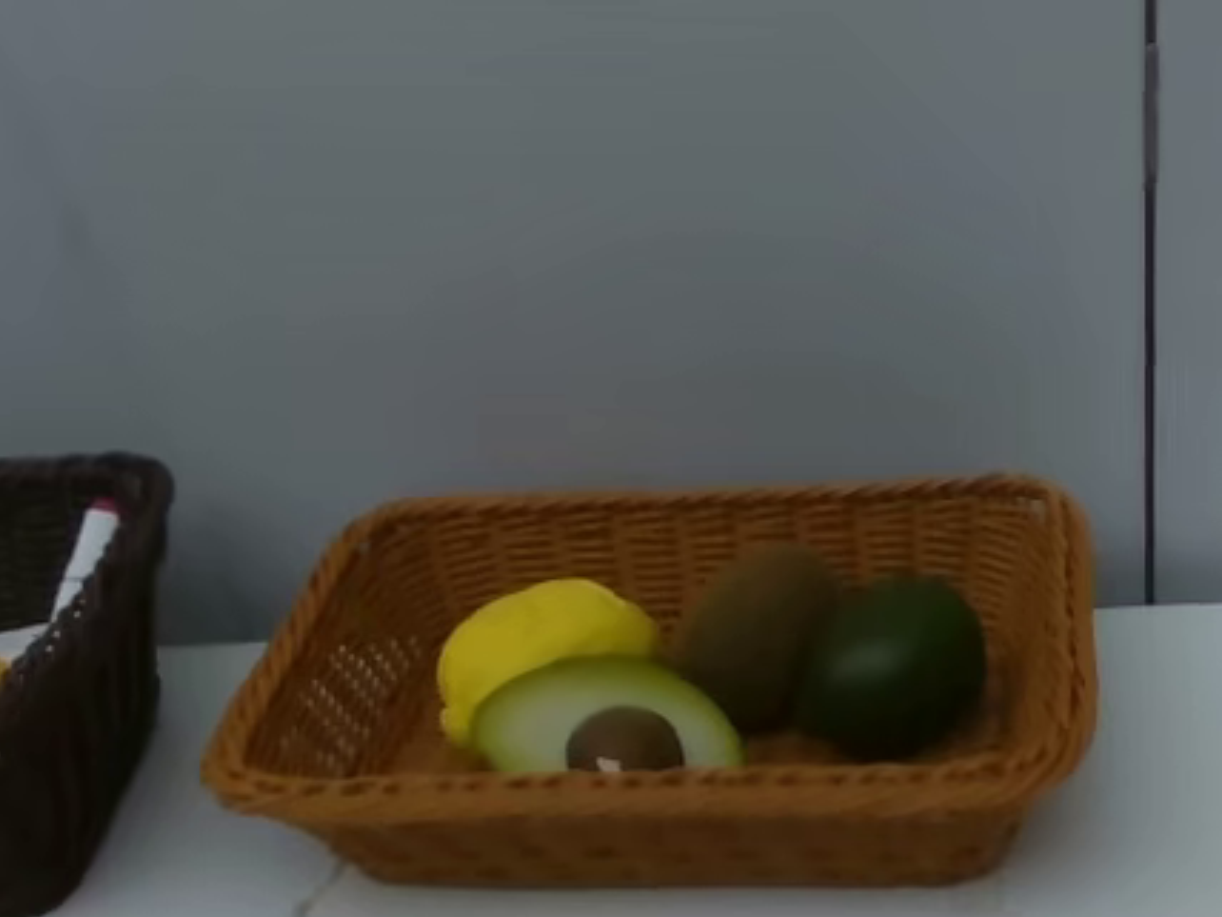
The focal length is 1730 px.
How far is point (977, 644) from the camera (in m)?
0.623
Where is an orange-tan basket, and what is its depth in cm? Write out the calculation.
Pixel: (666, 812)
Edges: (227, 709), (1097, 675)
Size in pixels = √((1097 - 227)² + (709 - 675)²) = 871 px
Actual size ≈ 28.8 cm
Depth = focal length × actual size / size in pixels = 1730 × 28.8 / 871 = 57.2 cm
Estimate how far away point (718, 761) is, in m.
0.579
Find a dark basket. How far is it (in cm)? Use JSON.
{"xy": [21, 744], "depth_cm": 57.4}
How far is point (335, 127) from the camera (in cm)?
63.8
